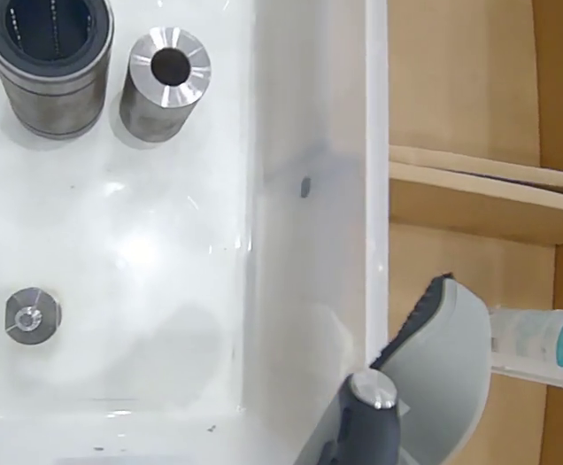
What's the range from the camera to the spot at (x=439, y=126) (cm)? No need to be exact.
32 centimeters

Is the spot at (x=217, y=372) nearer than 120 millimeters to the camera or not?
No

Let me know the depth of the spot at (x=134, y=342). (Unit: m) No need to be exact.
0.22 meters

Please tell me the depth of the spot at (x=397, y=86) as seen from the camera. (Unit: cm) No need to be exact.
30 centimeters

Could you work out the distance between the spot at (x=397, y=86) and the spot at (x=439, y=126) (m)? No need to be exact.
0.04 meters

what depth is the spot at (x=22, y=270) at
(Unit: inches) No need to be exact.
8 inches

